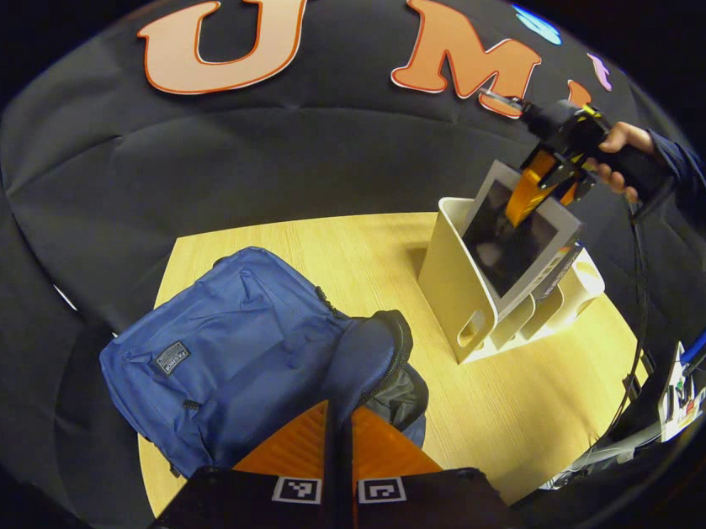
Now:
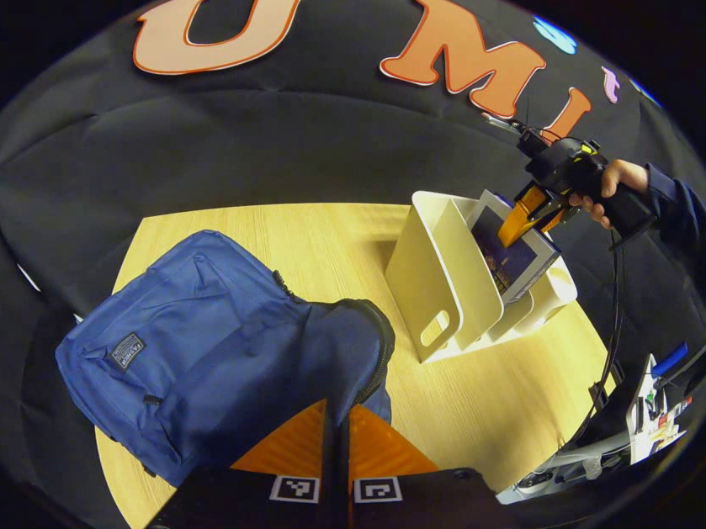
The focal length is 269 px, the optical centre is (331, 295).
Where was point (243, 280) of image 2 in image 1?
[287, 295]
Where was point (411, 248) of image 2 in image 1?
[441, 253]
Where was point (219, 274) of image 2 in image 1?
[264, 289]
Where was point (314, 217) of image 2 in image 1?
[345, 229]
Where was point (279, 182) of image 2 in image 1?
[309, 198]
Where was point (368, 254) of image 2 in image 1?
[401, 262]
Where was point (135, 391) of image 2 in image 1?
[176, 396]
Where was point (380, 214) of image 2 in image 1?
[409, 223]
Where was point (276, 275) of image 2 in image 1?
[318, 290]
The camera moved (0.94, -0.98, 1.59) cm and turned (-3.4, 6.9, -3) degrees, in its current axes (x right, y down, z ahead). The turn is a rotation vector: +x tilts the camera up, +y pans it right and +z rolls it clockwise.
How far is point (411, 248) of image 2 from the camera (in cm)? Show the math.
Same point in image 1: (441, 253)
Lens distortion: too large to triangulate
Depth ≈ 40.6 cm
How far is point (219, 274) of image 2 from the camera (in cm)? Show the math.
Same point in image 1: (264, 289)
Lens distortion: too large to triangulate
Depth ≈ 31.4 cm
